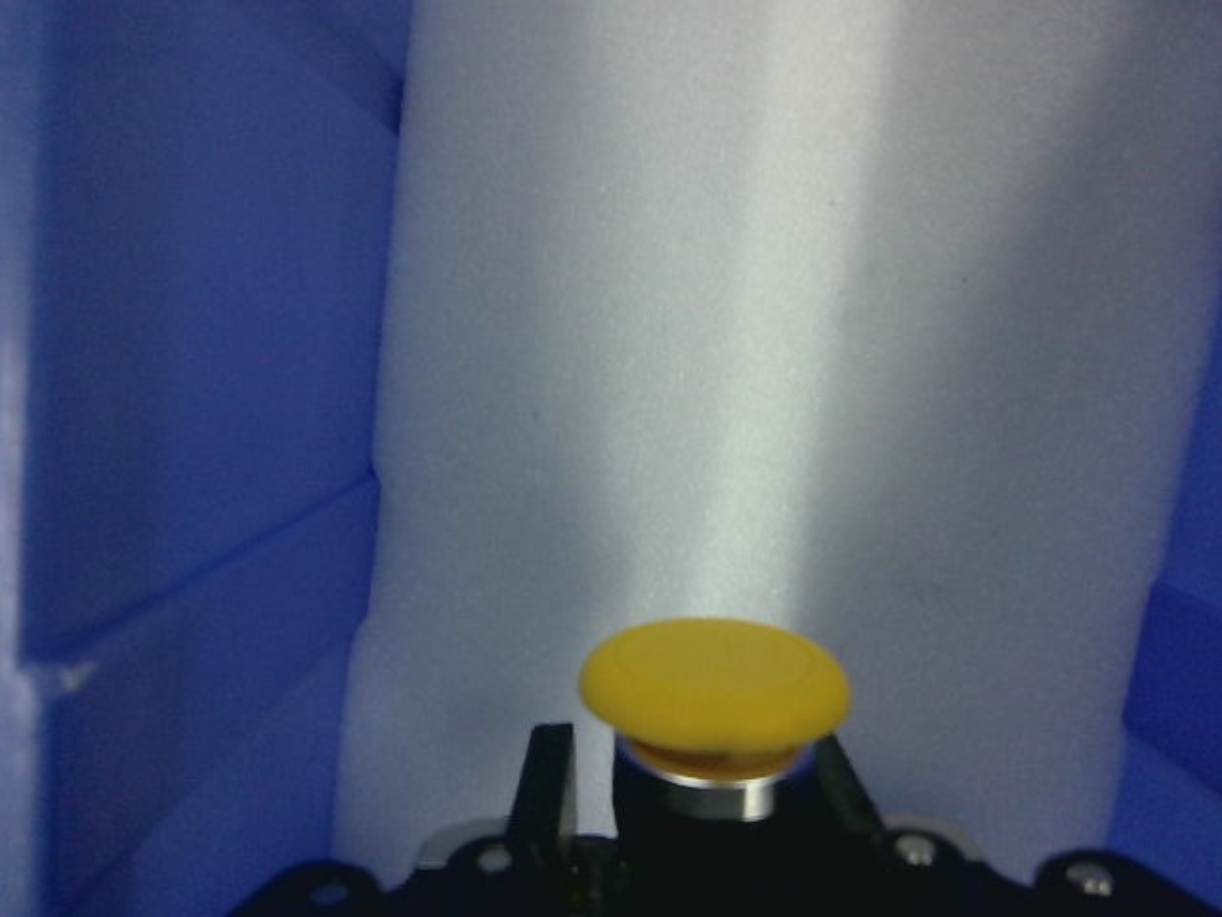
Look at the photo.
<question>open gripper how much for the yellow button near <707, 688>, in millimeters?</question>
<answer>I'd estimate 44 millimeters.</answer>
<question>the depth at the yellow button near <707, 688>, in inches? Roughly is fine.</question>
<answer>Around 6 inches.</answer>
